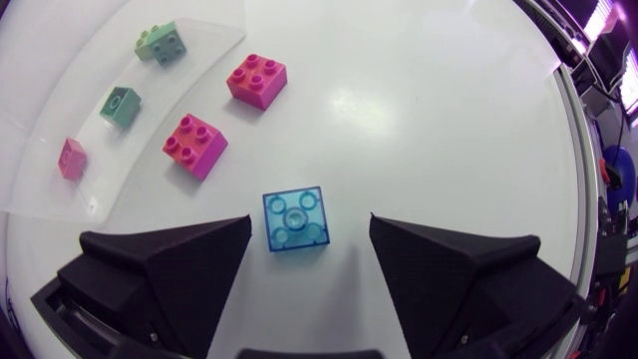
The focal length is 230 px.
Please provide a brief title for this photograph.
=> Gripper Above Toy Building Blocks
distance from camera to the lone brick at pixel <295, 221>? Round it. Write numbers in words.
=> eleven centimetres
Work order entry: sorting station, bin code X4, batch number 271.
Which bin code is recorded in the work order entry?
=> The recorded bin code is X4.
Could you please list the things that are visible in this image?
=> The image shows two black gripper fingers, several pink, green and blue toy blocks, a translucent tray-like item, and a white table.
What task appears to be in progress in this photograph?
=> The gripper appears to be positioned to pick up or release a toy block on a white surface.
